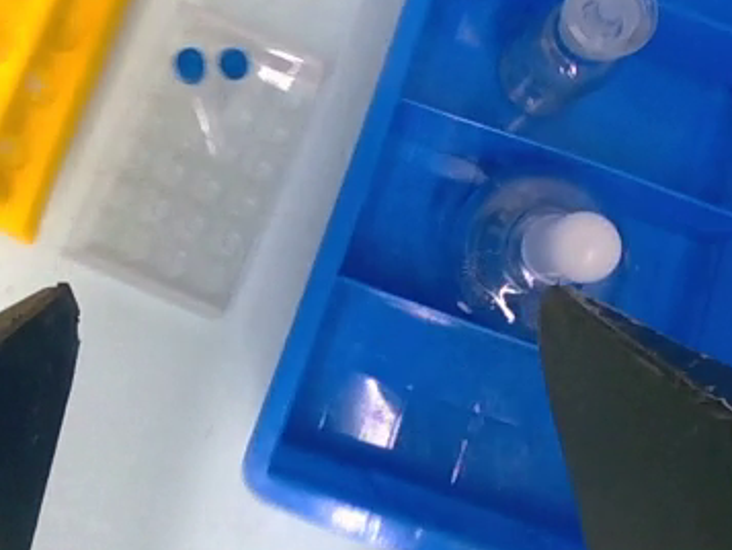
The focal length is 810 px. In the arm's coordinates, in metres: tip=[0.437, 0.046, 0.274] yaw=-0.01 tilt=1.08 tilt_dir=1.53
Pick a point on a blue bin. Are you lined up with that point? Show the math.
Blue bin: pixel (407, 427)
Spot straight below the gripper: (289, 334)
Offset right in the picture: about 0.057 m
Offset up in the picture: about -0.041 m
Picture right, in the arm's axes = (cos(yaw), sin(yaw)) = (cos(-0.01), sin(-0.01)) = (1.000, -0.010)
Picture up, in the arm's axes = (-sin(yaw), cos(yaw)) = (0.010, 1.000)
Move = offset right * picture right + offset up * picture up = 0.057 * (1.000, -0.010) + (-0.041) * (0.010, 1.000) = (0.057, -0.042) m
Target = tip + move = (0.437, 0.046) + (0.057, -0.042) = (0.494, 0.004) m
Distance to move = sqrt(0.057^2 + (-0.042)^2) = 0.071 m
Lined up (within 0.02 m)? 0.071 >= 0.02, so no
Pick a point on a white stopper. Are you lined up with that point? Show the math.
White stopper: pixel (575, 249)
Spot straight below the gripper: (289, 334)
Offset right in the picture: about 0.107 m
Offset up in the picture: about 0.030 m
Picture right, in the arm's axes = (cos(yaw), sin(yaw)) = (cos(-0.01), sin(-0.01)) = (1.000, -0.010)
Picture up, in the arm's axes = (-sin(yaw), cos(yaw)) = (0.010, 1.000)
Move = offset right * picture right + offset up * picture up = 0.107 * (1.000, -0.010) + 0.030 * (0.010, 1.000) = (0.107, 0.029) m
Target = tip + move = (0.437, 0.046) + (0.107, 0.029) = (0.544, 0.075) m
Distance to move = sqrt(0.107^2 + 0.029^2) = 0.111 m
Lined up (within 0.02 m)? 0.111 >= 0.02, so no
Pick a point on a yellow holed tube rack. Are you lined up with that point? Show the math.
Yellow holed tube rack: pixel (9, 70)
Spot straight below the gripper: (289, 334)
Offset right in the picture: about -0.112 m
Offset up in the picture: about 0.103 m
Picture right, in the arm's axes = (cos(yaw), sin(yaw)) = (cos(-0.01), sin(-0.01)) = (1.000, -0.010)
Picture up, in the arm's axes = (-sin(yaw), cos(yaw)) = (0.010, 1.000)
Move = offset right * picture right + offset up * picture up = -0.112 * (1.000, -0.010) + 0.103 * (0.010, 1.000) = (-0.111, 0.104) m
Target = tip + move = (0.437, 0.046) + (-0.111, 0.104) = (0.326, 0.150) m
Distance to move = sqrt((-0.111)^2 + 0.104^2) = 0.152 m
Lined up (within 0.02 m)? 0.152 >= 0.02, so no
